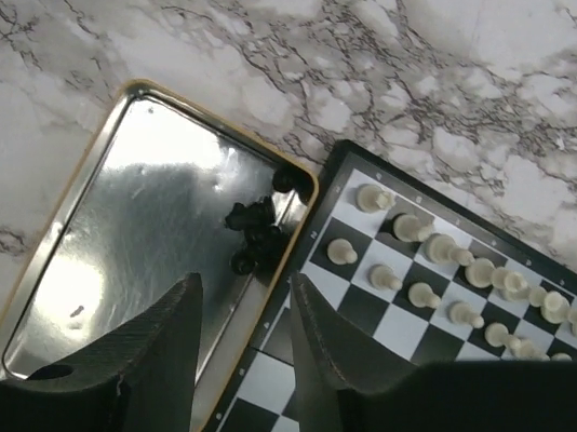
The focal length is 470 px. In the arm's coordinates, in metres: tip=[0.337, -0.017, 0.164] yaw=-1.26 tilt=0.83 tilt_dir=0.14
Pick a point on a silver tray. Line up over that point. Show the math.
Silver tray: pixel (173, 164)
Where the gripper would land: (211, 239)
Gap right in the image ≈ -0.022 m
Gap up in the image ≈ 0.046 m
Image right, in the arm's axes = (cos(yaw), sin(yaw)) = (cos(-1.26), sin(-1.26)) = (0.306, -0.952)
Image up, in the arm's axes = (-sin(yaw), cos(yaw)) = (0.952, 0.306)
Move = gap right · image right + gap up · image up = -0.022 · (0.306, -0.952) + 0.046 · (0.952, 0.306) = (0.037, 0.035) m
New position = tip + move = (0.337, -0.017) + (0.037, 0.035) = (0.374, 0.018) m
Length of the move = √(0.037² + 0.035²) = 0.051 m
Lined up before the move (within 0.02 m)? 0.051 ≥ 0.02, so no
